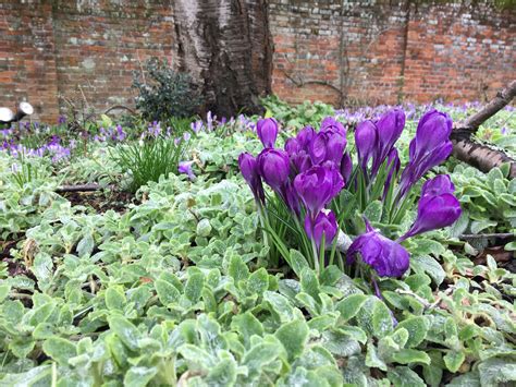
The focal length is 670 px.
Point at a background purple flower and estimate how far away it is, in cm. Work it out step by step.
Position in the image: (267, 132)
Opposite edges: (266, 119), (269, 147)
Apparent size = √((269 − 266)² + (147 − 119)²) = 28 px
Real size ≈ 2.9 cm
Depth = focal length × real size ÷ apparent size = 670 × 2.9 ÷ 28 = 69.4 cm
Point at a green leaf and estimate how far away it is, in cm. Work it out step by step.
Position in the image: (293, 337)
Opposite edges: (291, 360), (295, 319)
Apparent size = √((295 − 291)² + (360 − 319)²) = 41 px
Real size ≈ 3.0 cm
Depth = focal length × real size ÷ apparent size = 670 × 3.0 ÷ 41 = 49.0 cm
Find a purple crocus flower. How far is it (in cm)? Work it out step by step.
Position in the image: (427, 148)
Opposite edges: (400, 197), (445, 113)
Apparent size = √((445 − 400)² + (197 − 113)²) = 95 px
Real size ≈ 9.1 cm
Depth = focal length × real size ÷ apparent size = 670 × 9.1 ÷ 95 = 64.2 cm
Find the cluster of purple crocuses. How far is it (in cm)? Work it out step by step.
Position in the image: (334, 172)
Opposite edges: (241, 168), (452, 188)
Apparent size = √((452 − 241)² + (188 − 168)²) = 212 px
Real size ≈ 19.4 cm
Depth = focal length × real size ÷ apparent size = 670 × 19.4 ÷ 212 = 61.3 cm
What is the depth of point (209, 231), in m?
0.729
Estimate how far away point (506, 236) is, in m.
0.712
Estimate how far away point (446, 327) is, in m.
0.547
